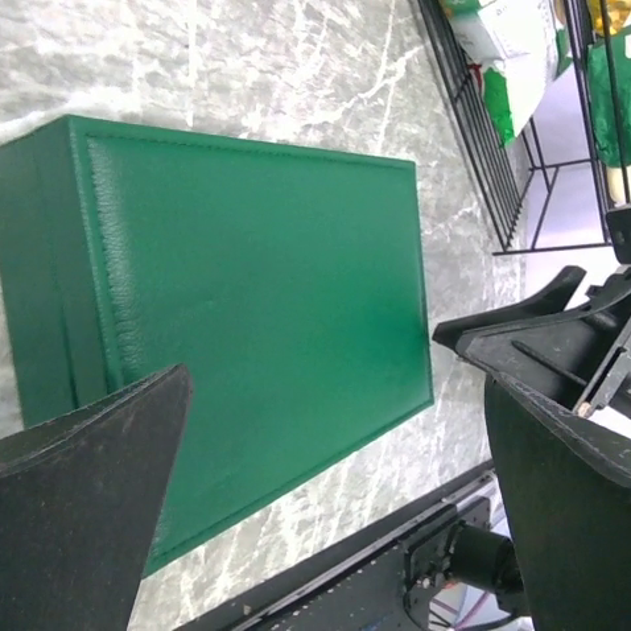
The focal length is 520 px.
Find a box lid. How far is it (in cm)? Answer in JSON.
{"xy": [225, 301], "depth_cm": 22.1}
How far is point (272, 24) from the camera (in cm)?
35.7
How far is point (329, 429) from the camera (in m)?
0.276
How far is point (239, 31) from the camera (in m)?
0.335
